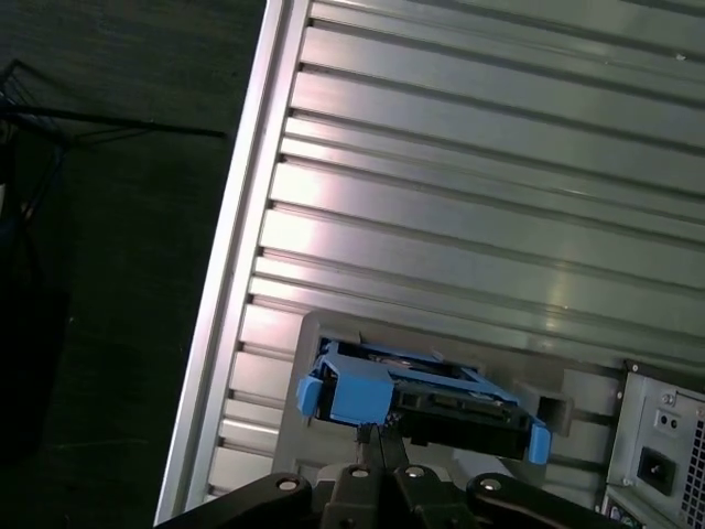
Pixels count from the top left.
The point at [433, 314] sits 14.0 inches from the camera.
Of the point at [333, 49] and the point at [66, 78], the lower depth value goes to the point at [333, 49].
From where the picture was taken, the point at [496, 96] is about 14.1 inches away.
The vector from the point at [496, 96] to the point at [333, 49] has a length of 5.5 inches.
